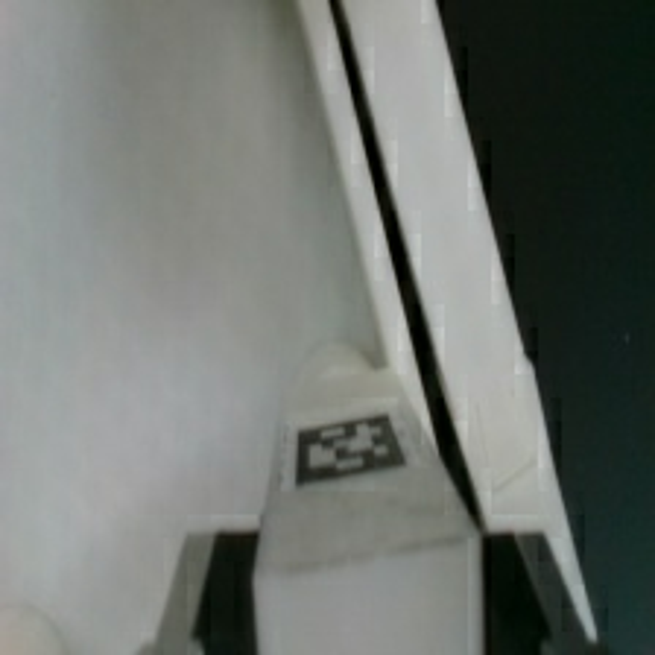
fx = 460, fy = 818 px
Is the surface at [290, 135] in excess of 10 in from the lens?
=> No
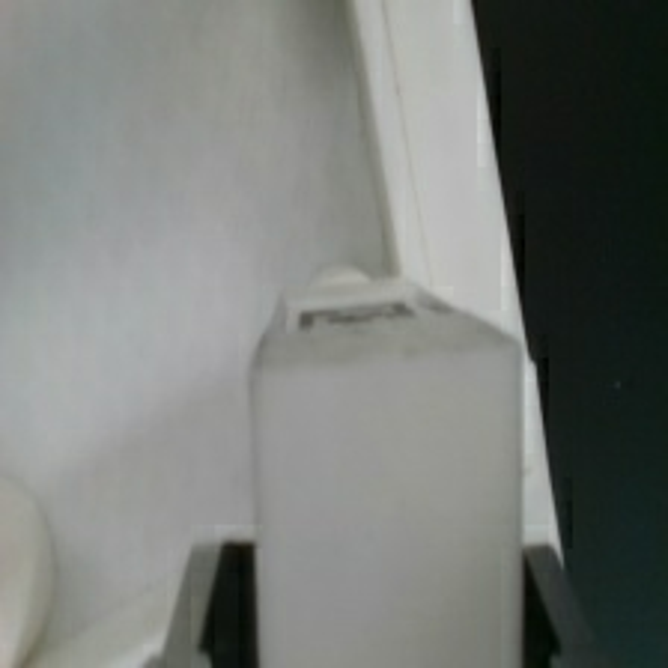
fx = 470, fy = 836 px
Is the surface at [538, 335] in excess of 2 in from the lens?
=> Yes
